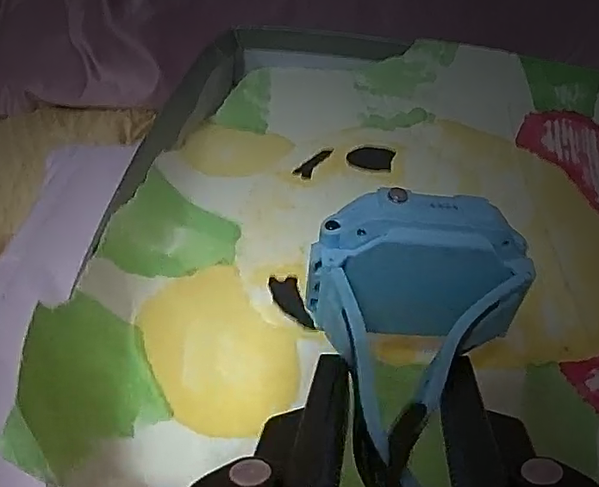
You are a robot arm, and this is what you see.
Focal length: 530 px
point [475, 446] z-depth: 83mm
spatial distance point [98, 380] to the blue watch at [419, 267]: 86mm
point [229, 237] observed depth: 197mm
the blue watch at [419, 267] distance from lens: 124mm
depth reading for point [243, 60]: 273mm
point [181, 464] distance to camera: 131mm
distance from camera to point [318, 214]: 213mm
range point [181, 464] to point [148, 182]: 100mm
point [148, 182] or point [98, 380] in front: Point [98, 380]
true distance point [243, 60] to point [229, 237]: 122mm
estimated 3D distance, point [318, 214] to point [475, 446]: 140mm
